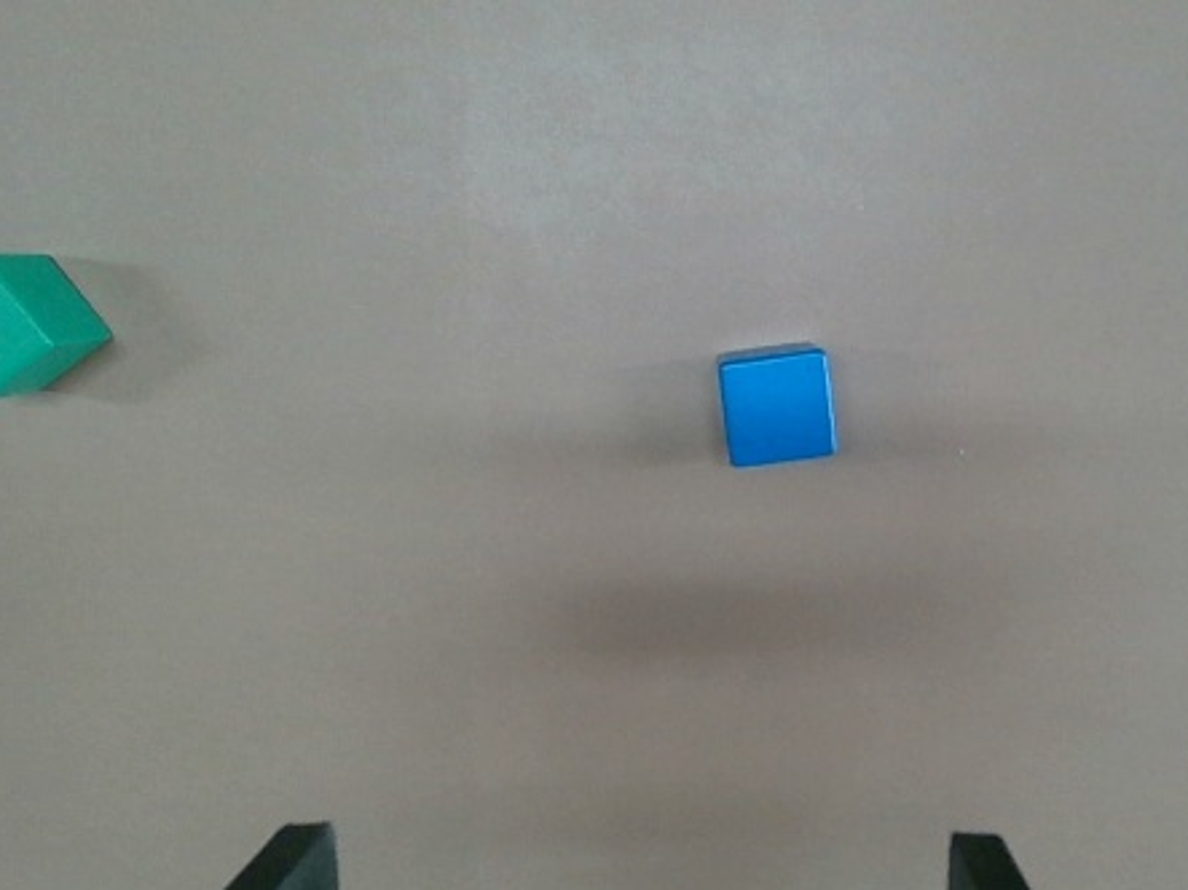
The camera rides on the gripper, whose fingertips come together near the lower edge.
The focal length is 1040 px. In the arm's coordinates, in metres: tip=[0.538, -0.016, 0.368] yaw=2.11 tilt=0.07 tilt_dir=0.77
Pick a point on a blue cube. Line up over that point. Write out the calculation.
Blue cube: at (776, 390)
Going straight down, the gripper lands at: (680, 460)
Gap right in the picture ~ 0.045 m
Gap up in the picture ~ 0.041 m
Picture right, in the arm's axes = (cos(yaw), sin(yaw)) = (cos(2.11), sin(2.11)) = (-0.513, 0.858)
Picture up, in the arm's axes = (-sin(yaw), cos(yaw)) = (-0.858, -0.513)
Move = gap right * picture right + gap up * picture up = 0.045 * (-0.513, 0.858) + 0.041 * (-0.858, -0.513) = (-0.058, 0.018) m
New position = tip + move = (0.538, -0.016) + (-0.058, 0.018) = (0.480, 0.002) m
Length of the move = sqrt((-0.058)**2 + 0.018**2) = 0.061 m
Lined up to begin with (within 0.02 m)? 0.061 >= 0.02, so no
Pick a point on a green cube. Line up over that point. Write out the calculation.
Green cube: at (6, 325)
Going straight down, the gripper lands at: (680, 460)
Gap right in the picture ~ -0.298 m
Gap up in the picture ~ 0.076 m
Picture right, in the arm's axes = (cos(yaw), sin(yaw)) = (cos(2.11), sin(2.11)) = (-0.513, 0.858)
Picture up, in the arm's axes = (-sin(yaw), cos(yaw)) = (-0.858, -0.513)
Move = gap right * picture right + gap up * picture up = -0.298 * (-0.513, 0.858) + 0.076 * (-0.858, -0.513) = (0.088, -0.295) m
New position = tip + move = (0.538, -0.016) + (0.088, -0.295) = (0.626, -0.311) m
Length of the move = sqrt(0.088**2 + (-0.295)**2) = 0.308 m
Lined up to begin with (within 0.02 m)? 0.308 >= 0.02, so no
